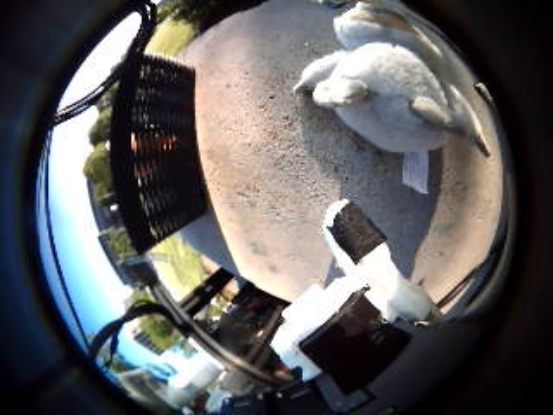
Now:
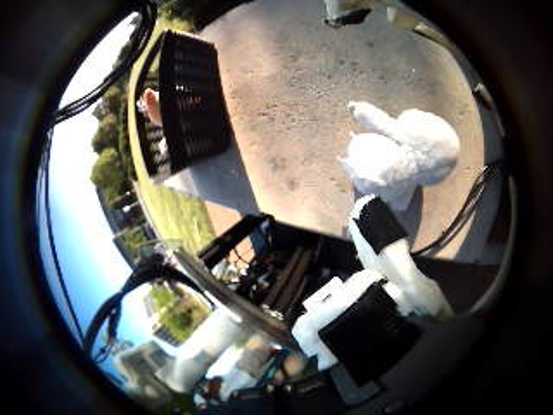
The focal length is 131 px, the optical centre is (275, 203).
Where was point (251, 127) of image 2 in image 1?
[229, 203]
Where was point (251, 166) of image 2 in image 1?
[230, 240]
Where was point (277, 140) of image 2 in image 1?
[258, 228]
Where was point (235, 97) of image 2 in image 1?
[211, 159]
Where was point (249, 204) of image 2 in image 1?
[229, 267]
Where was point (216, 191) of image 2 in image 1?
[196, 241]
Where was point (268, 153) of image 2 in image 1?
[248, 235]
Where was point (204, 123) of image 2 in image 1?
[173, 197]
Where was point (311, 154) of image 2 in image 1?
[296, 253]
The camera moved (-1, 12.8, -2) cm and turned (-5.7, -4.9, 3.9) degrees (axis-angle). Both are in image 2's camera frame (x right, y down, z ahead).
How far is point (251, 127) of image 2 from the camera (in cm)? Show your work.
Same point in image 1: (229, 203)
Lens distortion: too large to triangulate
Estimated depth ≈ 22.4 cm
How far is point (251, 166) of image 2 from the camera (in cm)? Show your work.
Same point in image 1: (230, 240)
Lens distortion: small
Without the rotation = (230, 240) rotated by (5.7, 4.9, -3.9) degrees = (245, 228)
Shift in y = 228 − 166 = 62 px
Pixels from centre = 228 − 203 = 25 px
Depth = (focal length × move down − pixels from centre × move ahead) / shift = (131 × 12.8 − 25 × (-2)) / 62 = (1676.8 − (-50)) / 62 = 1726.8 / 62 = 27.9 cm
